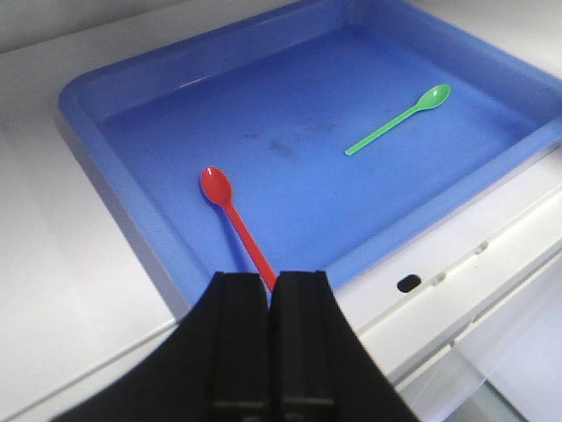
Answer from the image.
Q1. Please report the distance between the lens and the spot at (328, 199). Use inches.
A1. 11.5

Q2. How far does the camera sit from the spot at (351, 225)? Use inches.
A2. 11.0

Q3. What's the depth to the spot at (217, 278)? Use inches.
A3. 4.3

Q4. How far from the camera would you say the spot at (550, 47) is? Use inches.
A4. 17.0

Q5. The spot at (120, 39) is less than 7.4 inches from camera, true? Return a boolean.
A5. false

